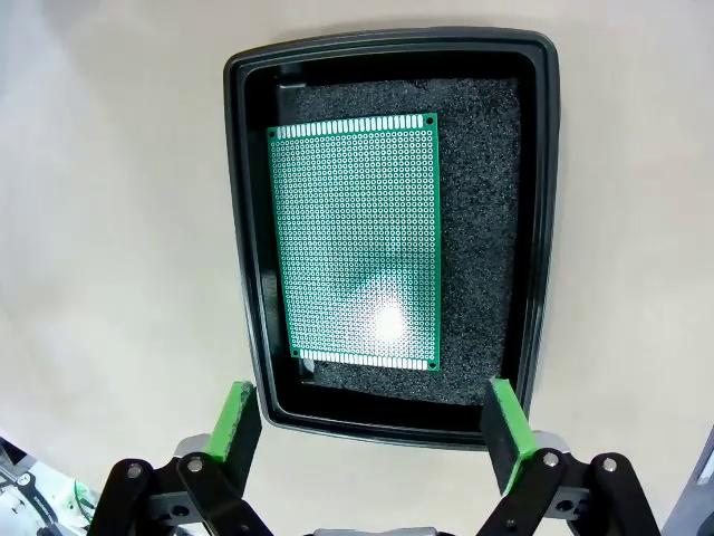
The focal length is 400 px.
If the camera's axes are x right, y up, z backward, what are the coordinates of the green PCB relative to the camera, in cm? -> (0.0, 1.6, -18.6)
